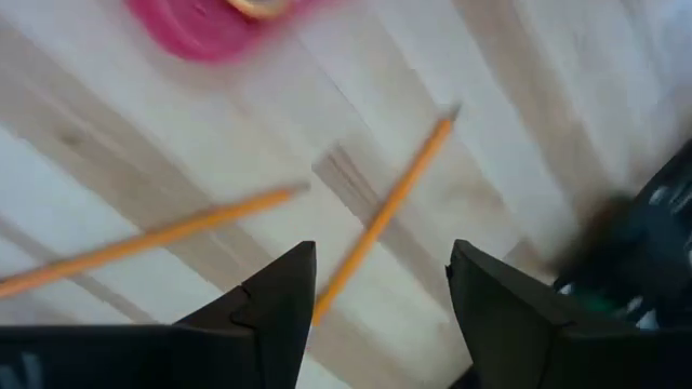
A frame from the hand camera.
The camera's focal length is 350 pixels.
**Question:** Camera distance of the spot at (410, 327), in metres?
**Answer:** The depth is 0.275 m.

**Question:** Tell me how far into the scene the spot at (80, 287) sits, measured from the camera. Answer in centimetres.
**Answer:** The camera is 19.3 cm from the spot at (80, 287).

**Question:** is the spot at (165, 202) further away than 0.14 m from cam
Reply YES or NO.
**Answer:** YES

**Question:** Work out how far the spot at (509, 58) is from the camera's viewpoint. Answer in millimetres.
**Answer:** About 252 mm from the camera.

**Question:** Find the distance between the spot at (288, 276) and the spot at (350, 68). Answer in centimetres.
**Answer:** They're about 16.7 cm apart.

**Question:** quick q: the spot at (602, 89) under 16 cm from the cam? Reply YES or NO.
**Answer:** NO

